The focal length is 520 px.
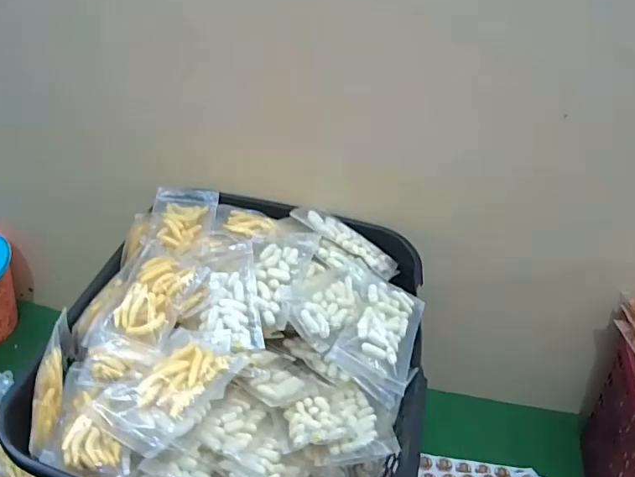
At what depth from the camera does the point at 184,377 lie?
509mm

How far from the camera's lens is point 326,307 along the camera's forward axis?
2.082ft

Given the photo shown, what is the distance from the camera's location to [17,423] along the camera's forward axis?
417mm

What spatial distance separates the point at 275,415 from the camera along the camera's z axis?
569mm

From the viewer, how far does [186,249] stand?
686 millimetres

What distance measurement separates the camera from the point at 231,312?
61.6 centimetres

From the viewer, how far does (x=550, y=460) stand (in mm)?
886
